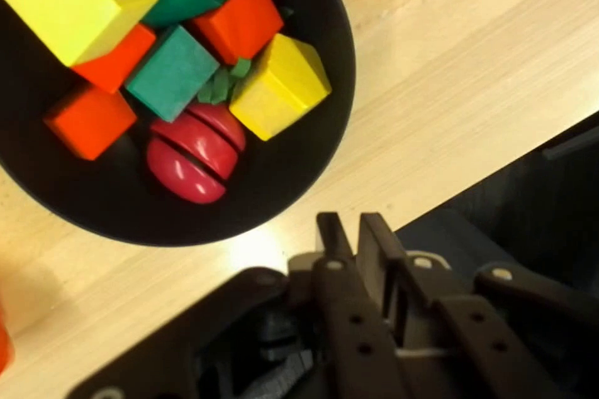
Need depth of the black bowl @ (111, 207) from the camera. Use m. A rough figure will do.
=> About 0.24 m
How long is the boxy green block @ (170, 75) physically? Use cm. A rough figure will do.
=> About 4 cm
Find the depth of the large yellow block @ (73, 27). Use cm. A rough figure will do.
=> About 16 cm
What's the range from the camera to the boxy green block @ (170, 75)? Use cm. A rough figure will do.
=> About 21 cm
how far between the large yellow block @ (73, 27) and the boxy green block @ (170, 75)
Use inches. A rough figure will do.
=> About 2 in
